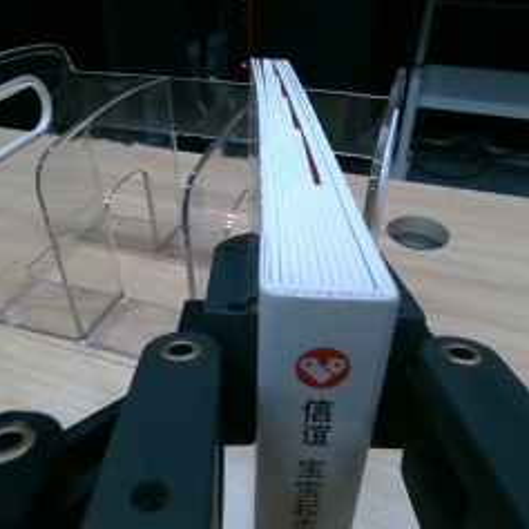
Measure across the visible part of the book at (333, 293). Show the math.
Physical size ≈ 1.9 cm
Edge pixels: (261, 293), (399, 293)
Size in the image = 399 − 261 = 138 px
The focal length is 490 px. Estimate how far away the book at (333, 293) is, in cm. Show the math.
Distance from the camera = focal length × physical size ÷ size in the image = 490 × 1.9 ÷ 138 = 6.7 cm
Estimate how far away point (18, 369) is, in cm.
29.2
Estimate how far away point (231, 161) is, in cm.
25.7
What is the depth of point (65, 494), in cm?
6.0
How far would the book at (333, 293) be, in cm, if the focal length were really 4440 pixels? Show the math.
Distance from the camera = focal length × physical size ÷ size in the image = 4440 × 1.9 ÷ 138 = 61.1 cm
